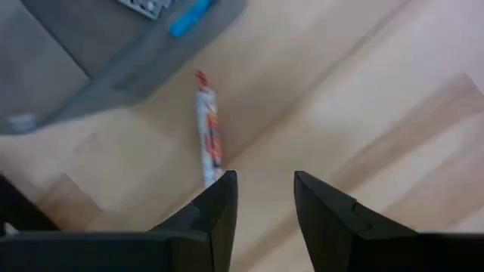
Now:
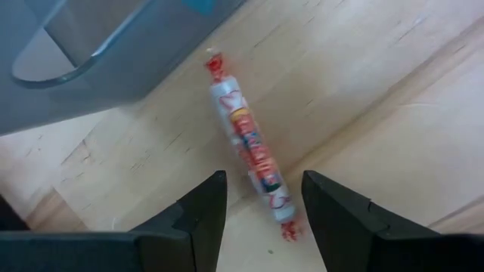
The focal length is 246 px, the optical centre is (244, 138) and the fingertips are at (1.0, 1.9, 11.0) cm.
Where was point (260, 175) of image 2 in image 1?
[213, 156]
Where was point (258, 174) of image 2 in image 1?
[212, 155]
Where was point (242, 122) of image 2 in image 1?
[213, 121]
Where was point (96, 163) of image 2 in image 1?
[102, 151]
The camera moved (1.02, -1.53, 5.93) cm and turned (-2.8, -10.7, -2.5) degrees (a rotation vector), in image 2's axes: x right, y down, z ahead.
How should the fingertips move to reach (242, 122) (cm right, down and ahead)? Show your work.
Match in image 1: (213, 121)
Lens distortion: small
With the camera's turn undone = (213, 121) rotated by (2.8, 10.7, 2.5) degrees = (260, 109)
Parallax in x = 260 - 242 = 18 px
Pixels from centre = 260 - 244 = 16 px
Depth = (focal length · move right - pixels from centre · move ahead) / parallax = (246 · 1.02 - 16 · 5.93) / 18 = (250.92 - 94.88) / 18 = 156.04 / 18 = 8.7 cm
Right of the camera = (x - centre x) · depth / focal length = (242 - 244) · 8.7 / 246 = -0.1 cm
Down from the camera = (y - centre y) · depth / focal length = (122 - 138) · 8.7 / 246 = -0.6 cm
Offset = (right, down, depth) - fingertips = (-0.1, -0.6, 8.7) - (1.0, 1.9, 11.0) = (-1.1, -2.5, -2.3) cm
Between the fingers? no
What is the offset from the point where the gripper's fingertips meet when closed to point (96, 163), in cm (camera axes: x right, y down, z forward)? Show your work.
Match in image 1: (102, 151)
Lens distortion: small
With the camera's turn undone = (102, 151) rotated by (2.8, 10.7, 2.5) degrees = (158, 134)
Parallax in x = 158 - 96 = 62 px
Pixels from centre = 158 - 244 = -86 px
Depth = (focal length · move right - pixels from centre · move ahead) / parallax = (246 · 1.02 - (-86) · 5.93) / 62 = (250.92 - (-509.98)) / 62 = 760.9 / 62 = 12.3 cm
Right of the camera = (x - centre x) · depth / focal length = (96 - 244) · 12.3 / 246 = -7.4 cm
Down from the camera = (y - centre y) · depth / focal length = (163 - 138) · 12.3 / 246 = 1.2 cm
Offset = (right, down, depth) - fingertips = (-7.4, 1.2, 12.3) - (1.0, 1.9, 11.0) = (-8.4, -0.7, 1.3) cm
Between the fingers? no
